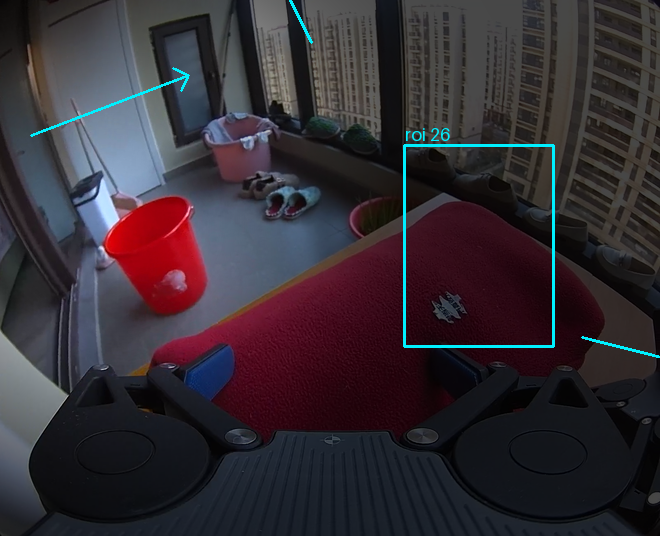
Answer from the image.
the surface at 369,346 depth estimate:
0.144 meters.
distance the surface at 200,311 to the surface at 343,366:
1.017 meters.
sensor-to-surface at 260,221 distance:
1.439 meters.
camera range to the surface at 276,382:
0.128 meters.
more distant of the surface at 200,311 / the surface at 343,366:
The surface at 200,311.
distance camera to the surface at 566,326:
0.143 meters.
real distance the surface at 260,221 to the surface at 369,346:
1.369 meters.
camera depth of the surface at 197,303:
1.062 meters.
